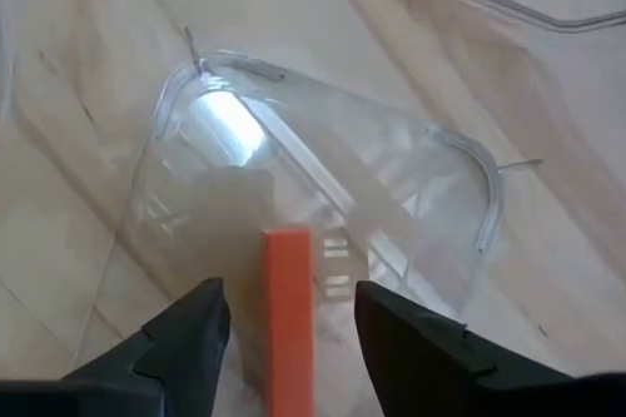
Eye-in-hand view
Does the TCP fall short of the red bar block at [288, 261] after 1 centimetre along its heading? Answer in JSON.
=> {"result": true}
